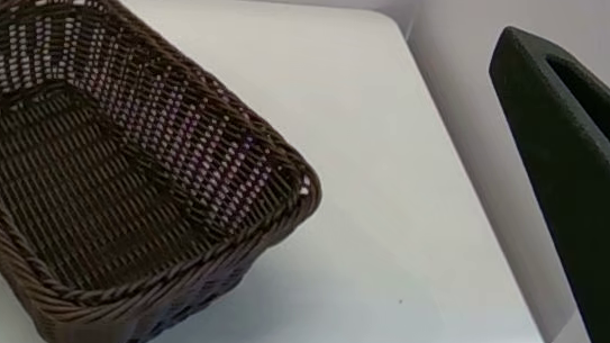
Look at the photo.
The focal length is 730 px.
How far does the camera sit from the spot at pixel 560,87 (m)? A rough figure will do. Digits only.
0.11
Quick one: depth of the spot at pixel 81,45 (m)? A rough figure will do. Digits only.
0.57
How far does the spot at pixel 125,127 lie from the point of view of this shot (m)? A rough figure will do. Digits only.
0.56
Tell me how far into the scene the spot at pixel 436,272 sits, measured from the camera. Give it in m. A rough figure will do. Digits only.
0.54
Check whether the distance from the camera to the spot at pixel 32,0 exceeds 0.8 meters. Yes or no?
no
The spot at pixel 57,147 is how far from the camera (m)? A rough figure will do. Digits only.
0.53
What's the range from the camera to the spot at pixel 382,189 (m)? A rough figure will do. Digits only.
0.60
